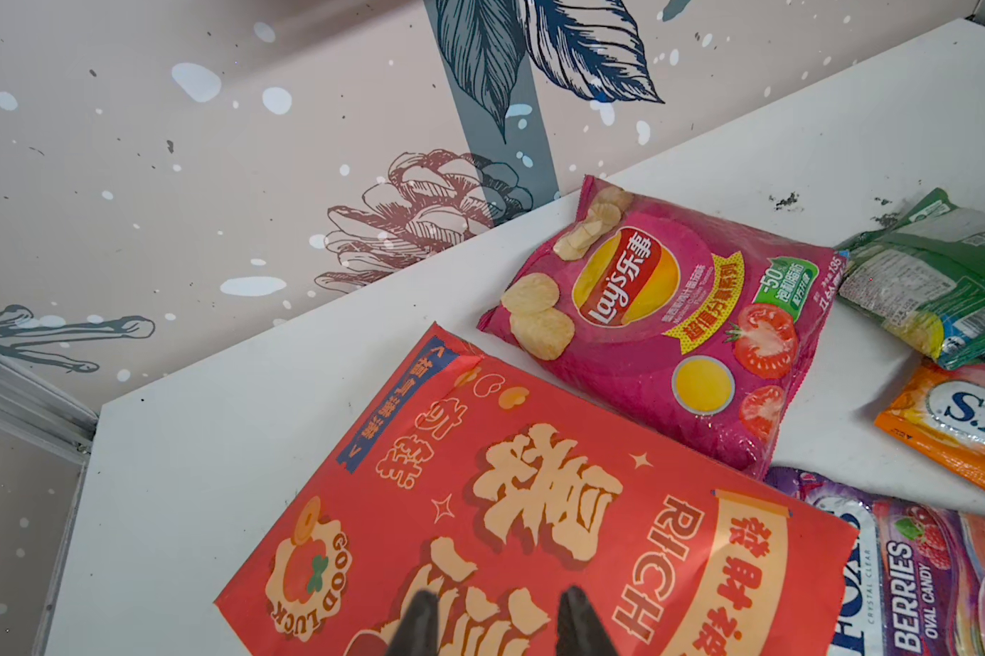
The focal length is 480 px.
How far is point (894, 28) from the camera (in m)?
0.574
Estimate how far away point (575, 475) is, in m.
0.239
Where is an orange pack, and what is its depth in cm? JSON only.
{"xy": [490, 492], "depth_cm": 24.6}
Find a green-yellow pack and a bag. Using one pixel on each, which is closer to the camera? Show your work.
Green-yellow pack: pixel (954, 276), depth ≈ 33.9 cm
Bag: pixel (665, 305), depth ≈ 37.9 cm
Depths: 33.9 < 37.9
Closer: green-yellow pack
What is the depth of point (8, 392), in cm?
50.8
